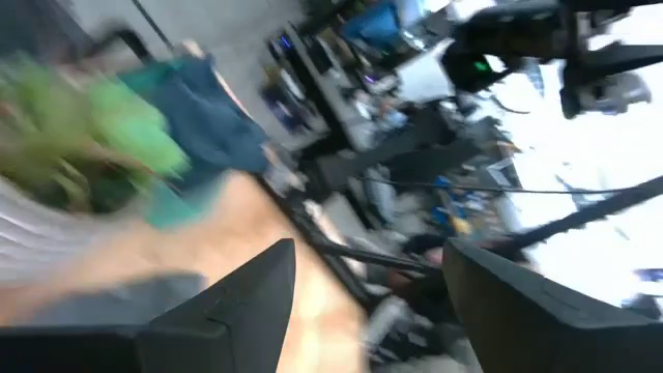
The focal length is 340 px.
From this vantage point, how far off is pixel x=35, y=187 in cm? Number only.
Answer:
20
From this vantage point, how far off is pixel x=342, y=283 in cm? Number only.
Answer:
85
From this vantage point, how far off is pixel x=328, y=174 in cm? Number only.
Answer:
72
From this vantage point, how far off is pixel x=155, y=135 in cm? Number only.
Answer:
28
